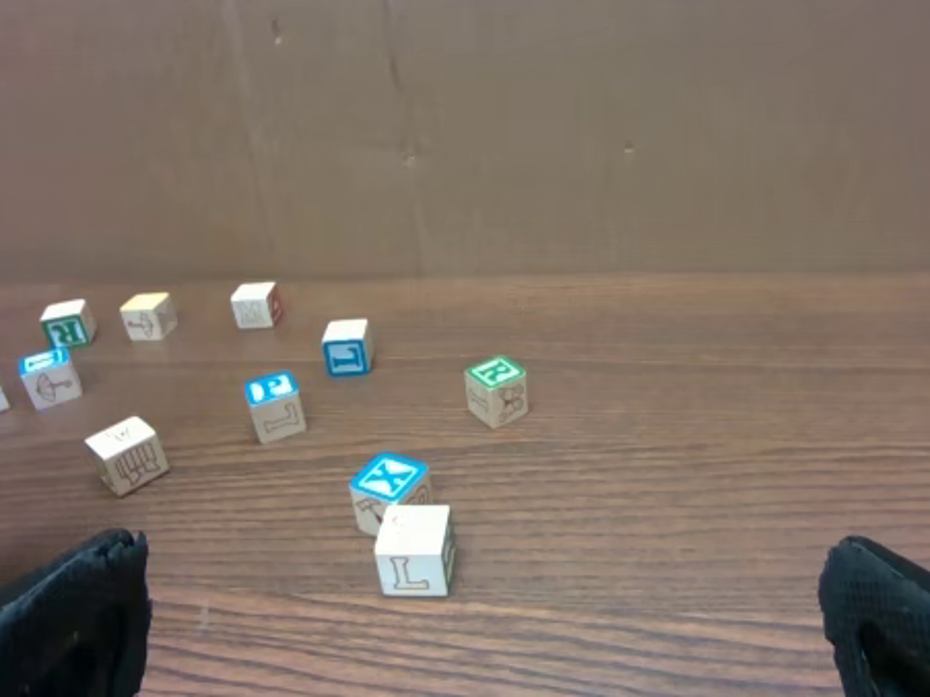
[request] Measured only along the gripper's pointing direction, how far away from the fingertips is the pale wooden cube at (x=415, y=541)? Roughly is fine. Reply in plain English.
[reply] Only counting the approach direction, the pale wooden cube at (x=415, y=541) is forward of the fingertip plane by 16 cm.
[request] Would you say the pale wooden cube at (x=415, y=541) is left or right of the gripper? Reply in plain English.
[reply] Aligning the TCP with the pale wooden cube at (x=415, y=541) requires a shift to the left.
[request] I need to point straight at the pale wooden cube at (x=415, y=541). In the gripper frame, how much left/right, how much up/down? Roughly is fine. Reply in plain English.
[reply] In the gripper's own frame, pointing the fingers straight at the pale wooden cube at (x=415, y=541) calls for a shift of 4 cm to the left and 14 cm down.
